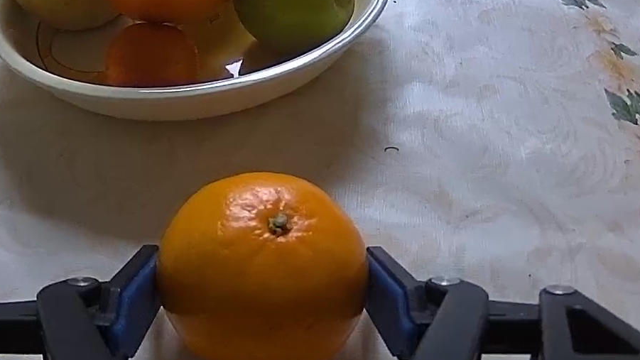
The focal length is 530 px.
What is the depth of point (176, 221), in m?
0.123
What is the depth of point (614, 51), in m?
0.244
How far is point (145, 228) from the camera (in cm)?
18.0
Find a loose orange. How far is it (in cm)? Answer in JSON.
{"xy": [263, 271], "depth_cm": 10.8}
